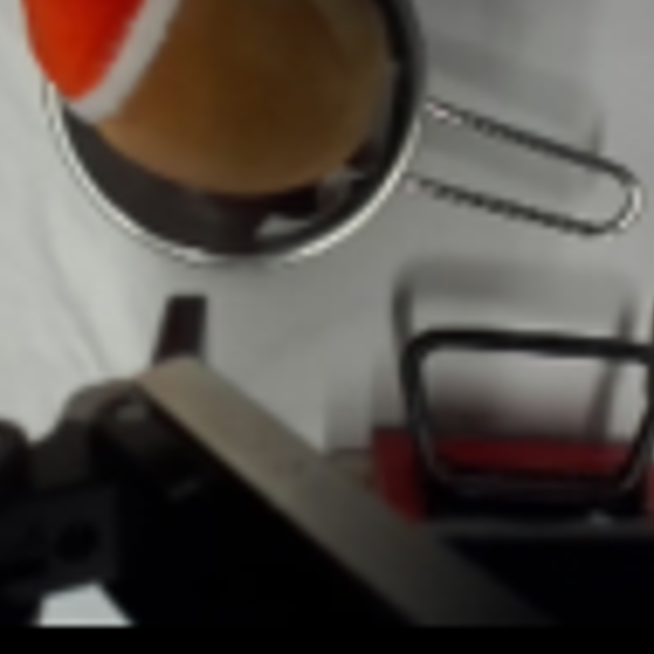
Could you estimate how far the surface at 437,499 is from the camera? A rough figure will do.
about 0.35 m
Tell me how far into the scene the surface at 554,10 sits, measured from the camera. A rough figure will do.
about 0.31 m
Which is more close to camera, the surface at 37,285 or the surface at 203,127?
the surface at 203,127
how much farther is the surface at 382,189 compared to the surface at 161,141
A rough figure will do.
about 0.04 m
